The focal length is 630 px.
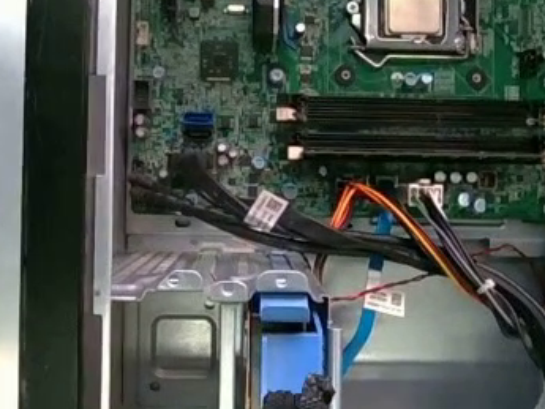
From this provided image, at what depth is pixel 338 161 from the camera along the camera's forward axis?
349 millimetres

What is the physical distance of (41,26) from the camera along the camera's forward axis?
7.42 inches

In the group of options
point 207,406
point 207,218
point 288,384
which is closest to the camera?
point 288,384

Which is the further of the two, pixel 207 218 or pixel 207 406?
pixel 207 406

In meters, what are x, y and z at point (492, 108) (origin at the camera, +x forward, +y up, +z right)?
(0.349, 0.054, 0.122)

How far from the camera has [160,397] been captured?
1.196 ft

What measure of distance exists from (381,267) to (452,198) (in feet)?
0.224

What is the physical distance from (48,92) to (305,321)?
11.3 centimetres

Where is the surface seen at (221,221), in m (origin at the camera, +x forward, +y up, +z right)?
(0.294, -0.008, -0.024)

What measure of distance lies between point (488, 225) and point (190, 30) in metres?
0.204

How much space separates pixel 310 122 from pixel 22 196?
0.185 m

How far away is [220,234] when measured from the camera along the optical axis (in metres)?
0.356

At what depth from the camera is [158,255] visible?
329 millimetres

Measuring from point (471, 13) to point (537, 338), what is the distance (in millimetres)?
181

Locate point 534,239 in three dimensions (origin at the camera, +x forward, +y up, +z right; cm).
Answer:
(36.6, -2.0, 15.1)

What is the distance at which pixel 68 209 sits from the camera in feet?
0.625

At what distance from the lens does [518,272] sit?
36.3cm

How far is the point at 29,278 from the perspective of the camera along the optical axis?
19.1 centimetres

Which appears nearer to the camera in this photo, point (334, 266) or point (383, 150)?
point (334, 266)

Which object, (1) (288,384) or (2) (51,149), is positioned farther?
(1) (288,384)

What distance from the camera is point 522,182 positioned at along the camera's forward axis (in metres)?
0.358

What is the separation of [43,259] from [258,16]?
151 millimetres

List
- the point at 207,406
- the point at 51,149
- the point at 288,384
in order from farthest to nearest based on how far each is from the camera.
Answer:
the point at 207,406
the point at 288,384
the point at 51,149
